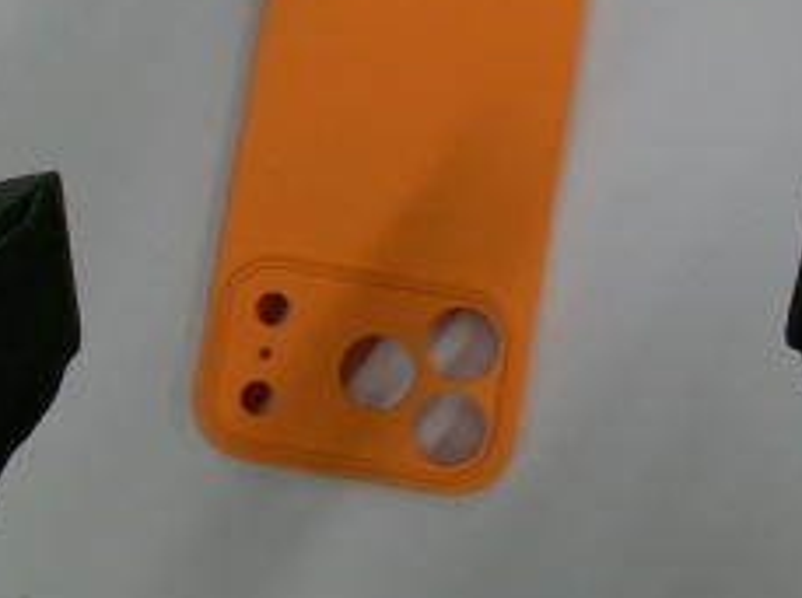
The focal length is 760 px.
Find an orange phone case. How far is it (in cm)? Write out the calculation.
Pixel: (397, 152)
Edges: (242, 132), (552, 185)
Size in pixels = sqrt((552 - 242)^2 + (185 - 132)^2) = 314 px
Physical size: about 7.3 cm
Distance from the camera = focal length * physical size / size in pixels = 760 * 7.3 / 314 = 17.7 cm
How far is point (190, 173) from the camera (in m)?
0.187
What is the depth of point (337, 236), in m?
0.175
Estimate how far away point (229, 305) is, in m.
0.173
